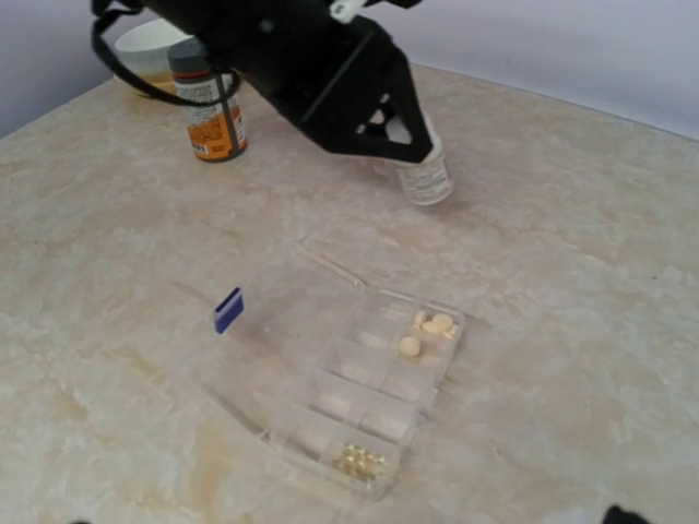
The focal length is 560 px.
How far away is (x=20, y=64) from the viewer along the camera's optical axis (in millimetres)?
649

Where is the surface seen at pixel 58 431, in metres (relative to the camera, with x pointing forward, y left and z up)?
(0.309, 0.174, -0.103)

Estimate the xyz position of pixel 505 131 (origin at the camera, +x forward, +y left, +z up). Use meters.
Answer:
(0.512, -0.153, 0.125)

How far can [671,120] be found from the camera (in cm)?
51.6

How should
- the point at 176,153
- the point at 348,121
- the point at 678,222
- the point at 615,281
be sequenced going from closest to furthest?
the point at 348,121 → the point at 615,281 → the point at 678,222 → the point at 176,153

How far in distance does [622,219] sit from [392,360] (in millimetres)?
221

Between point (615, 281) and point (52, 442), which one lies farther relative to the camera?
point (615, 281)

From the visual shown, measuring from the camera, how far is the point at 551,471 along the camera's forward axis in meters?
0.27

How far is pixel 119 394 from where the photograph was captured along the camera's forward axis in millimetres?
327

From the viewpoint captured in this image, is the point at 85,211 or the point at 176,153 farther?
the point at 176,153

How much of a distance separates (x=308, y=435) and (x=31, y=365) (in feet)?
0.67

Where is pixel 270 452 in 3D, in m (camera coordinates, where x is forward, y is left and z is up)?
(0.291, 0.040, -0.103)

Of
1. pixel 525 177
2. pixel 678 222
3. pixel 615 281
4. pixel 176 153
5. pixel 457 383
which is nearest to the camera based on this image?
pixel 457 383

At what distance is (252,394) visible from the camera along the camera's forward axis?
0.32m

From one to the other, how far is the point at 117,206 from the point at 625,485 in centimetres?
44.4

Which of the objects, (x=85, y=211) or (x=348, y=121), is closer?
(x=348, y=121)

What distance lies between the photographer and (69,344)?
14.20 inches

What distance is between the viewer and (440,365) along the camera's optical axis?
323 mm

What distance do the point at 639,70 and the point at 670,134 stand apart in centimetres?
7.6

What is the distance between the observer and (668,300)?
34.1cm

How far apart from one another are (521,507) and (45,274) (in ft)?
1.26

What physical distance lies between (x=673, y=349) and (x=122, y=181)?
0.48 meters

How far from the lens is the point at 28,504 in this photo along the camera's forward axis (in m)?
0.27
